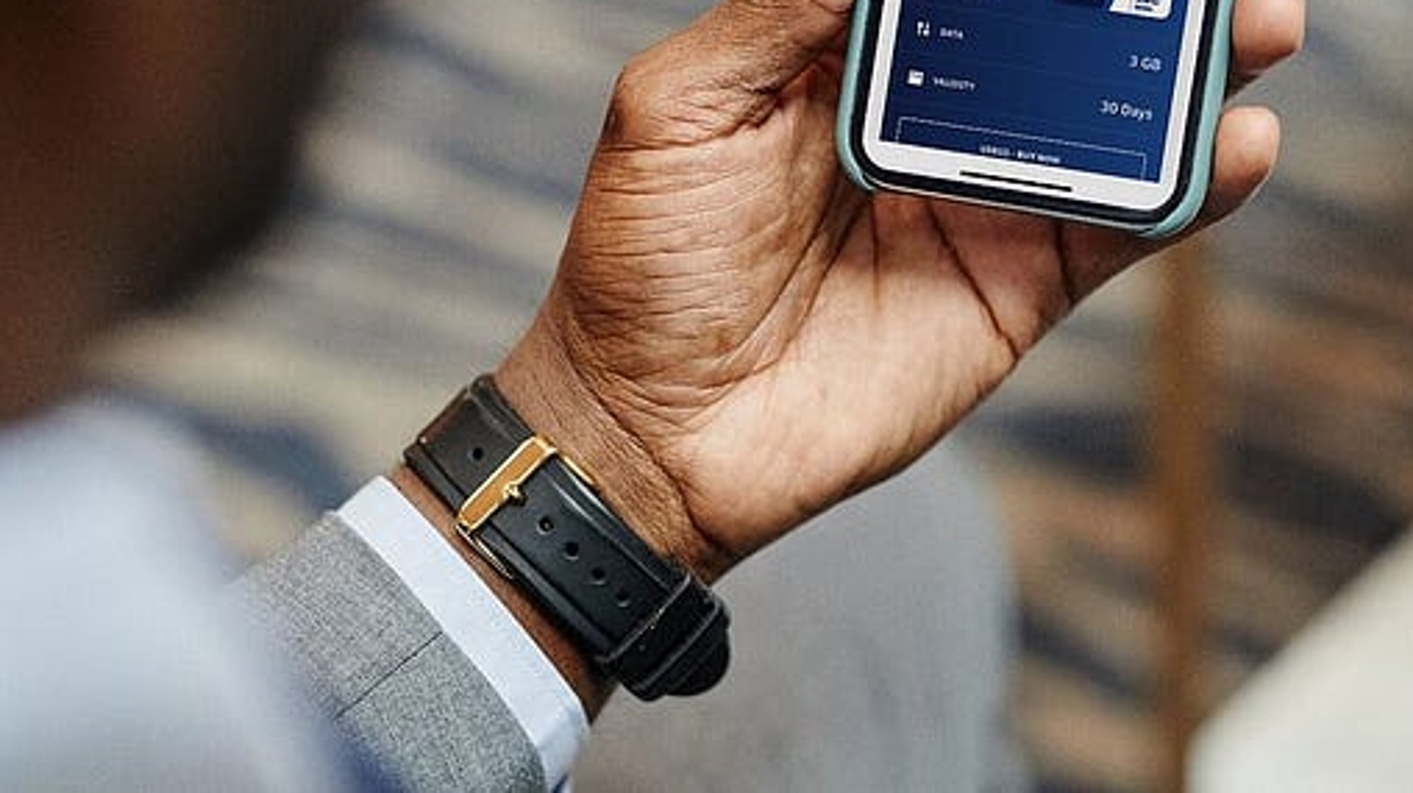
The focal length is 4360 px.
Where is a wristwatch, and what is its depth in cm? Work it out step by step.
Pixel: (571, 549)
Endpoints: (440, 415), (713, 685)
Span in the image = √((713 − 440)² + (685 − 415)²) = 384 px
Real span ≈ 7.6 cm
Distance = focal length × real span ÷ span in the image = 4360 × 7.6 ÷ 384 = 86.3 cm
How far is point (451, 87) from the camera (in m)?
1.852
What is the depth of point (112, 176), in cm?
49.5
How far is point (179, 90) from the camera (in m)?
0.493
